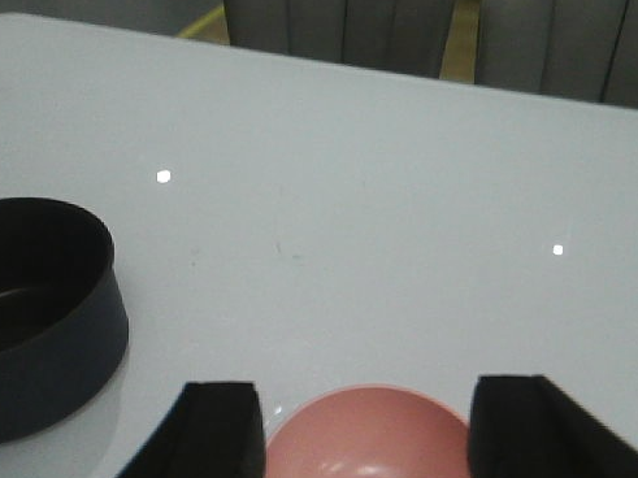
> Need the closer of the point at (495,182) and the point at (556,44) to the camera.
point at (495,182)
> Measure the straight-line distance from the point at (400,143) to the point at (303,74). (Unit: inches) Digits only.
8.5
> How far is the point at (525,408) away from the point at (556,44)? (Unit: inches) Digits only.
47.0
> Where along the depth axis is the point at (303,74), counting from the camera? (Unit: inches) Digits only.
34.5
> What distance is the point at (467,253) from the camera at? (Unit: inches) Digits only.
22.7
